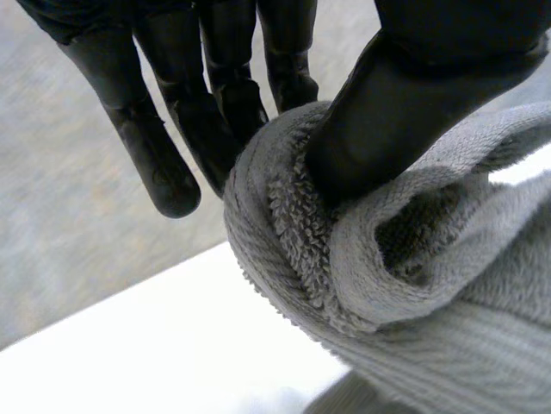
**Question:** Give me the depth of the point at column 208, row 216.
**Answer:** 616 millimetres

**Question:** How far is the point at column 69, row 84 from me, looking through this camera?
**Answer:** 506 millimetres

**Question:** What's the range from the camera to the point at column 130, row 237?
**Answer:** 568 millimetres

